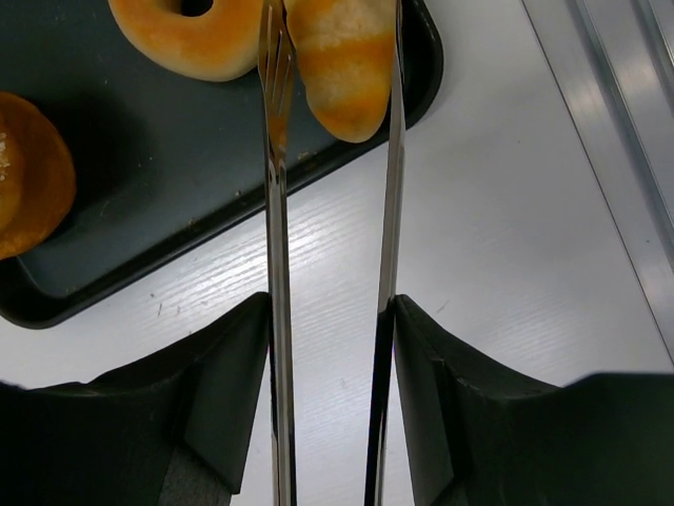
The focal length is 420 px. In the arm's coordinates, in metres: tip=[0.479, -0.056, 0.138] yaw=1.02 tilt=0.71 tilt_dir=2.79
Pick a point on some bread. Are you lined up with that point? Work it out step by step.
Bread: at (212, 46)
Going straight down, the gripper lands at: (369, 246)
Error right in the image ≈ -0.081 m
Error up in the image ≈ 0.113 m
Image right, in the arm's axes = (cos(yaw), sin(yaw)) = (cos(1.02), sin(1.02)) = (0.523, 0.852)
Image up, in the arm's axes = (-sin(yaw), cos(yaw)) = (-0.852, 0.523)
Move = error right × image right + error up × image up = -0.081 × (0.523, 0.852) + 0.113 × (-0.852, 0.523) = (-0.139, -0.010) m
New position = tip + move = (0.479, -0.056) + (-0.139, -0.010) = (0.340, -0.066) m
Distance to move = √((-0.139)² + (-0.010)²) = 0.139 m
Lined up (within 0.02 m)? 0.139 ≥ 0.02, so no
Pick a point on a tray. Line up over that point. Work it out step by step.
Tray: at (164, 144)
Going straight down, the gripper lands at: (369, 246)
Error right in the image ≈ -0.135 m
Error up in the image ≈ 0.065 m
Image right, in the arm's axes = (cos(yaw), sin(yaw)) = (cos(1.02), sin(1.02)) = (0.523, 0.852)
Image up, in the arm's axes = (-sin(yaw), cos(yaw)) = (-0.852, 0.523)
Move = error right × image right + error up × image up = -0.135 × (0.523, 0.852) + 0.065 × (-0.852, 0.523) = (-0.126, -0.081) m
New position = tip + move = (0.479, -0.056) + (-0.126, -0.081) = (0.353, -0.137) m
Distance to move = √((-0.126)² + (-0.081)²) = 0.150 m
Lined up already (within 0.02 m)? 0.150 ≥ 0.02, so no
